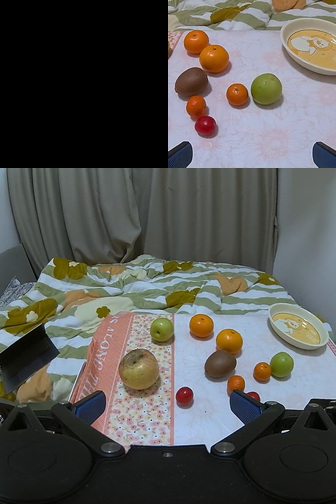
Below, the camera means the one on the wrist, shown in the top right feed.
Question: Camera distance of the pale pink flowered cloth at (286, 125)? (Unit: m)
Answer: roughly 0.302 meters

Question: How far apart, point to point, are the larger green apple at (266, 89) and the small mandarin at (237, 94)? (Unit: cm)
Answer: roughly 4.8 centimeters

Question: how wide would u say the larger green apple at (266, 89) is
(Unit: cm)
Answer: roughly 5.2 centimeters

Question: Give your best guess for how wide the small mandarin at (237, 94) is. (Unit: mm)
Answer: roughly 38 millimeters

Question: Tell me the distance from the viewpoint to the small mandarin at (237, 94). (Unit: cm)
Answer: roughly 30.8 centimeters

